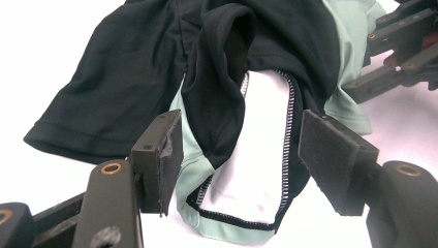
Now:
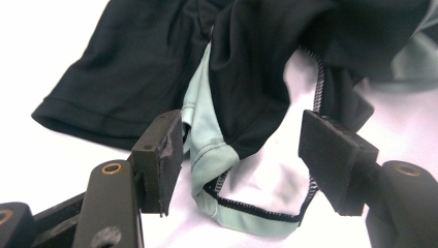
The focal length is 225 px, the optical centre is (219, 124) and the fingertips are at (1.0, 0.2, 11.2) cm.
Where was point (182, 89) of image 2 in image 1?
[165, 107]
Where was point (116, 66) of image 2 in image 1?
[103, 88]
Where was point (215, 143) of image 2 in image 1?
[193, 158]
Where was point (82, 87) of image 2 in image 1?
[71, 110]
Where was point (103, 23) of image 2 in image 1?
[91, 48]
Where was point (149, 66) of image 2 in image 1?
[135, 87]
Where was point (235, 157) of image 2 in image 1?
[210, 168]
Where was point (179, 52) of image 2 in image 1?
[163, 72]
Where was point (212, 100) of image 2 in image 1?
[187, 119]
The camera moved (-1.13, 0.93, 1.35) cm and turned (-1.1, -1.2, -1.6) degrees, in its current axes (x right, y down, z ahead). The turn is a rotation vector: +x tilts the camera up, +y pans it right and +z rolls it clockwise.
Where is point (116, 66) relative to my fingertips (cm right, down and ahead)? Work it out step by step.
Match in image 1: (103, 88)
Lens distortion: small
Corrected for the turn = (103, 88) rotated by (1.1, 1.2, 1.6) degrees = (110, 81)
Disparity in y = 81 - 66 = 15 px
Pixels from centre = 81 - 124 = -43 px
Depth = (focal length × move down - pixels from centre × move ahead) / disparity = (225 × 0.93 - (-43) × 1.35) / 15 = (209.25 - (-58.05)) / 15 = 267.3 / 15 = 17.8 cm
Right of the camera = (x - centre x) × depth / focal length = (116 - 219) × 17.8 / 225 = -8.1 cm
Down from the camera = (y - centre y) × depth / focal length = (66 - 124) × 17.8 / 225 = -4.6 cm
From the fingertips = (right, down, depth) - fingertips = (-8.1, -4.6, 17.8) - (1.0, 0.2, 11.2) = (-9.1, -4.8, 6.6) cm
Is that point where the fingertips would close? no
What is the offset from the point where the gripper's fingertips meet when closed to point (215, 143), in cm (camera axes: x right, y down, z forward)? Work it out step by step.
Match in image 1: (193, 158)
Lens distortion: small
Corrected for the turn = (193, 158) rotated by (1.1, 1.2, 1.6) degrees = (197, 153)
Disparity in x = 197 - 215 = -18 px
Pixels from centre = 197 - 219 = -22 px
Depth = (focal length × move right - pixels from centre × move ahead) / disparity = (225 × (-1.13) - (-22) × 1.35) / (-18) = (-254.25 - (-29.7)) / (-18) = -224.55 / (-18) = 12.5 cm
Right of the camera = (x - centre x) × depth / focal length = (215 - 219) × 12.5 / 225 = -0.2 cm
Down from the camera = (y - centre y) × depth / focal length = (143 - 124) × 12.5 / 225 = 1.1 cm
From the fingertips = (right, down, depth) - fingertips = (-0.2, 1.1, 12.5) - (1.0, 0.2, 11.2) = (-1.2, 0.9, 1.3) cm
Is that point where the fingertips would close? maybe
